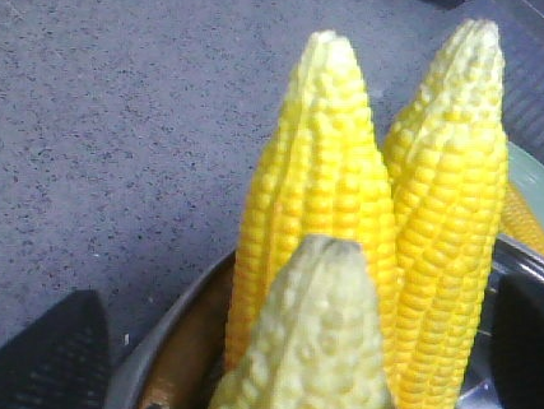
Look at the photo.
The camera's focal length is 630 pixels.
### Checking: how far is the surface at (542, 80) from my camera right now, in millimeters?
Approx. 733 mm

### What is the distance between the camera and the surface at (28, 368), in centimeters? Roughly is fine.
Approx. 9 cm

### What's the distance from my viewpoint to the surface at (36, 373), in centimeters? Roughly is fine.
Approx. 9 cm

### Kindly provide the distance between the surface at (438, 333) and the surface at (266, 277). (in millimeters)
Approx. 71 mm

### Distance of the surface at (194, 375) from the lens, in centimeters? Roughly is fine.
Approx. 17 cm

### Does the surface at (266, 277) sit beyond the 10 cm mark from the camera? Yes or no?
Yes

